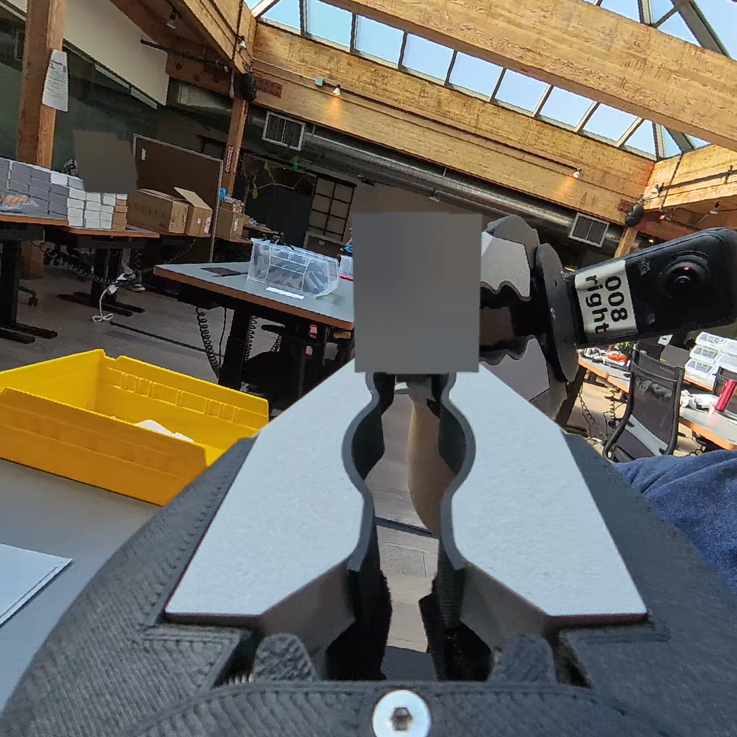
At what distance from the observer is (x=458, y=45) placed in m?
4.09

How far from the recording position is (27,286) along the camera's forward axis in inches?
174.92

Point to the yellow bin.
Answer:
(116,418)

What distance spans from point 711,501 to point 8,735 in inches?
16.74

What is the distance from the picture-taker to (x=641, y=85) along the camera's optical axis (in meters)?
3.98

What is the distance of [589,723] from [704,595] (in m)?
0.03

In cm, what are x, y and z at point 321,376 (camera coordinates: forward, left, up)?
(226.9, 19.2, -4.8)

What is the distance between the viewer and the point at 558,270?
253 mm

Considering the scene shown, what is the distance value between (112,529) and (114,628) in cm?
58.4

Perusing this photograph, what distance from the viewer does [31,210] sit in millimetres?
2904

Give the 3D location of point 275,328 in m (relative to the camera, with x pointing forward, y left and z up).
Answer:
(2.009, 0.353, 0.151)

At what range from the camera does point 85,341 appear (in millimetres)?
3534

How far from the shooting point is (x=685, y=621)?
0.06 m

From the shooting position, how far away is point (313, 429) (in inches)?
3.89
